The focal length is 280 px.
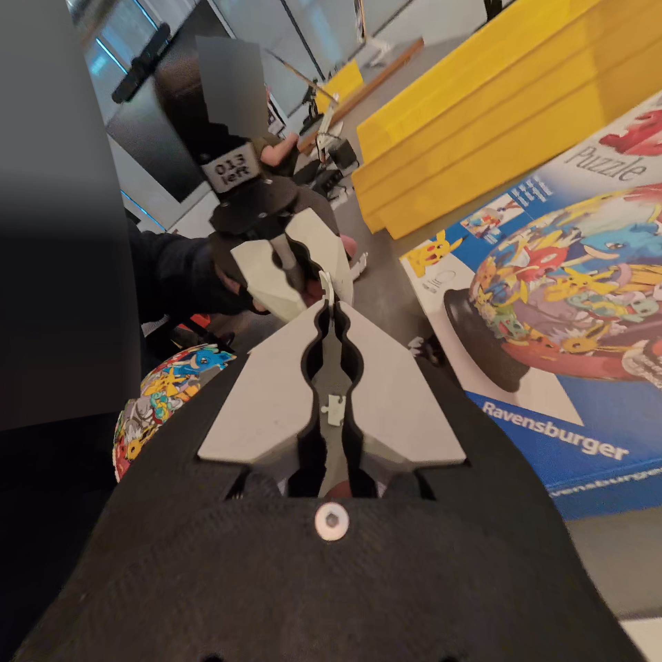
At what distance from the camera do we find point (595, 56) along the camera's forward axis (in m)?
0.22

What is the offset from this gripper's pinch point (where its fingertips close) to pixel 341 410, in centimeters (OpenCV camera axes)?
(0.9, 8.3, 8.6)

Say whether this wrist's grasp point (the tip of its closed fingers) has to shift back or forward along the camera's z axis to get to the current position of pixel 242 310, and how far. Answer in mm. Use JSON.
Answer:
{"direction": "forward", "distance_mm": 188}

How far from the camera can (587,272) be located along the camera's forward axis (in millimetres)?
138

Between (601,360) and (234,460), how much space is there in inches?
5.58

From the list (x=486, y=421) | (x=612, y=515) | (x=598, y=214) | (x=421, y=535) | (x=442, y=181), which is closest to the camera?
(x=421, y=535)

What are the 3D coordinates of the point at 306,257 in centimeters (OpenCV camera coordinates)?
(-1.8, -5.3, 19.9)

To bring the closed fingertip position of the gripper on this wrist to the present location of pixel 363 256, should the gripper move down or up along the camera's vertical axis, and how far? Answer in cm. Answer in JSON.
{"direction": "up", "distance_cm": 8.1}

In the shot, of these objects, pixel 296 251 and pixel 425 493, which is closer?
pixel 425 493

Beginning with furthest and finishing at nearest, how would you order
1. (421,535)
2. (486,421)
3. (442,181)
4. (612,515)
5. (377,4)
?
(377,4) → (442,181) → (612,515) → (486,421) → (421,535)

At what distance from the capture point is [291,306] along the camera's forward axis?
16.5 centimetres

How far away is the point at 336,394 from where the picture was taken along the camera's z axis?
0.26 m

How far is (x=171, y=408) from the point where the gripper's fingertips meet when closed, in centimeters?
11.0

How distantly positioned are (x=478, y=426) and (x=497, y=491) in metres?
0.02

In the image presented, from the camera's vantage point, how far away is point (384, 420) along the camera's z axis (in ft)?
0.24

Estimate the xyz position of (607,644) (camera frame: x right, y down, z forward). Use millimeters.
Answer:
(40, 45, 40)

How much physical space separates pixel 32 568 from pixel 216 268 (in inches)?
10.68

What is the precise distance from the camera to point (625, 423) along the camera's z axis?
0.319 feet

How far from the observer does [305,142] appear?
4.971 feet

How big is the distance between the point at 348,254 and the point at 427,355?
0.352 feet

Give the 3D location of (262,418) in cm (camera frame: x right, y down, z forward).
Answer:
(-1.8, 2.3, 7.3)

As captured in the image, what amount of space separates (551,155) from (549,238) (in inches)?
7.29

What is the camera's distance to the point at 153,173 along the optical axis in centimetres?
339.2

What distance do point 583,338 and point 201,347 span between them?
0.719 ft

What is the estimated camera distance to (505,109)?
0.25 metres

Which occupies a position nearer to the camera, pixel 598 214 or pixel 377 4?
pixel 598 214

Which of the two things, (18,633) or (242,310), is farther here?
(242,310)
